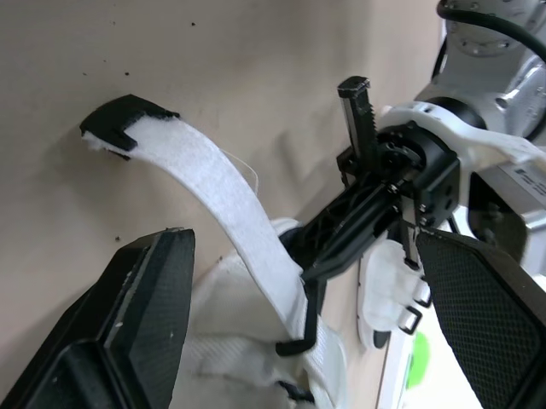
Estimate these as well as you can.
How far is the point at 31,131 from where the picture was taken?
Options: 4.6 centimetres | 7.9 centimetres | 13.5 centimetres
7.9 centimetres
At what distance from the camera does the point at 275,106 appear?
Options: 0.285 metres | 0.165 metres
0.165 metres
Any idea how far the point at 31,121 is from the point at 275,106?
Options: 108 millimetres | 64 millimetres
108 millimetres
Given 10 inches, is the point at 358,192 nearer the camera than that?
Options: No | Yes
Yes
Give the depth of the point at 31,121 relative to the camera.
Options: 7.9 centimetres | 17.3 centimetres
7.9 centimetres
